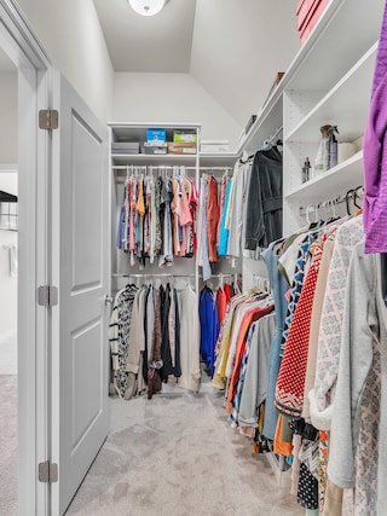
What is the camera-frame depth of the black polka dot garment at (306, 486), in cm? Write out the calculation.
Edges: (306, 466), (306, 509)
Actual size across the line of sight ≈ 14.6 cm
Apparent size = 509 − 466 = 43 px
Focal length ≈ 380 px
Distance from the camera = focal length × actual size ÷ apparent size = 380 × 14.6 ÷ 43 = 129.0 cm
